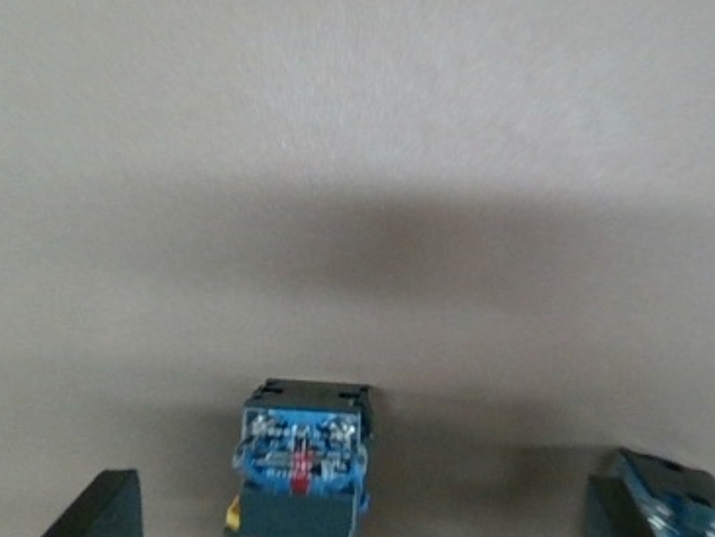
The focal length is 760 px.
From the lens, the button at pixel 300,528 is about 209 millimetres away.
On the wrist cam picture, the button at pixel 300,528 is away from where the fingers aim, vertically, by 31 millimetres down.
In the photo, the button at pixel 300,528 is found to the left of the gripper.
